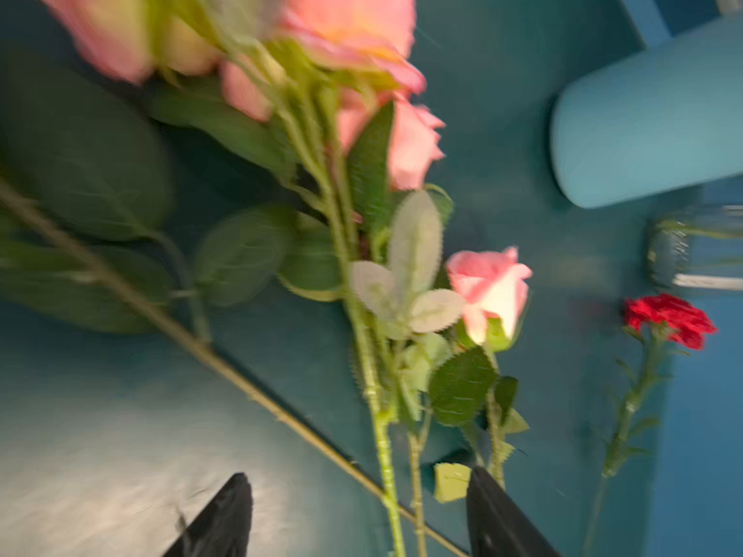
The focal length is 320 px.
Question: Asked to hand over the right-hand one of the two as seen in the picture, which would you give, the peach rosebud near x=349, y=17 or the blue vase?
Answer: the blue vase

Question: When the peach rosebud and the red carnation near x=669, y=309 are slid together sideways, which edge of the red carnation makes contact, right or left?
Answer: left

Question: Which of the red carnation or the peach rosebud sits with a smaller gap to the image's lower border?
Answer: the red carnation

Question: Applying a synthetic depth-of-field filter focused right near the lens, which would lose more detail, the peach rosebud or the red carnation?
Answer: the red carnation

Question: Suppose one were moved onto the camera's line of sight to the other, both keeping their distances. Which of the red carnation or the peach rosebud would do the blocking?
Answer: the peach rosebud

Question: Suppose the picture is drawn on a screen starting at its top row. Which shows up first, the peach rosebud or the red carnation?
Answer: the peach rosebud

